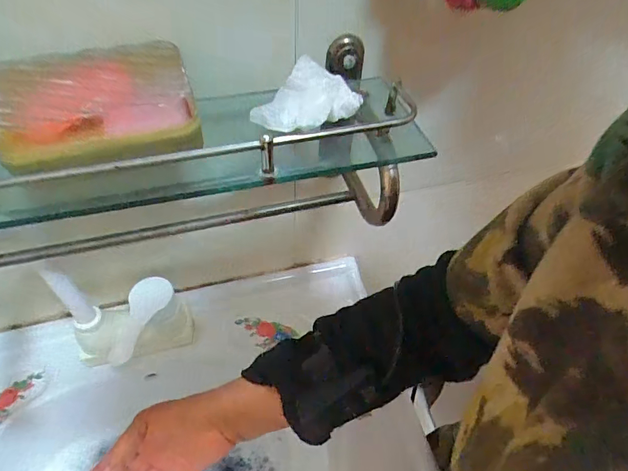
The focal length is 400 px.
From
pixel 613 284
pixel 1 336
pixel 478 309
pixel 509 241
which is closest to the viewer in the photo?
pixel 613 284

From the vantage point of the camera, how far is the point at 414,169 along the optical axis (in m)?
0.516

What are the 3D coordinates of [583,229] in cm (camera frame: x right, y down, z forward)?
(12.2, -0.3, 18.4)

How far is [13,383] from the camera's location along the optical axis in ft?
1.641

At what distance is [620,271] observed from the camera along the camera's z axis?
166 millimetres

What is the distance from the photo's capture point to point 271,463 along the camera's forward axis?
1.738ft

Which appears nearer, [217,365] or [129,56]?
[129,56]

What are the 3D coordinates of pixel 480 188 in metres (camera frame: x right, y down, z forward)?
(0.240, -0.068, 0.584)

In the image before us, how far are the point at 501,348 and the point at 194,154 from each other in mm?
211

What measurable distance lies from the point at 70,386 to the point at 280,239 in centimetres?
31.6

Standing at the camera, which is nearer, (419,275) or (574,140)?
(419,275)

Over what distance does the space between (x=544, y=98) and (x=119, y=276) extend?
1.937 feet

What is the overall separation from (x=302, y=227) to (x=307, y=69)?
0.867 feet

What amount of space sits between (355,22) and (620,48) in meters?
0.370

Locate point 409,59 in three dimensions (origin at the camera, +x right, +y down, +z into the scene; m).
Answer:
(0.094, -0.173, 0.398)

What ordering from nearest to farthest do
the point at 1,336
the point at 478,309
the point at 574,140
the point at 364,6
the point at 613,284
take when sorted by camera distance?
1. the point at 613,284
2. the point at 478,309
3. the point at 364,6
4. the point at 1,336
5. the point at 574,140

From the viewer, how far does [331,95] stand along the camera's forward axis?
0.319 meters

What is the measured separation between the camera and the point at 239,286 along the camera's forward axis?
1.904ft

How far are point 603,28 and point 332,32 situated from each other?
34.3 centimetres

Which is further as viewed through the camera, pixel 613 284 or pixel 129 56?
pixel 129 56

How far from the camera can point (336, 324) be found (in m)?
0.365

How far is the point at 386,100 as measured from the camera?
0.342 meters

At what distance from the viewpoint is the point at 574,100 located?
530 mm
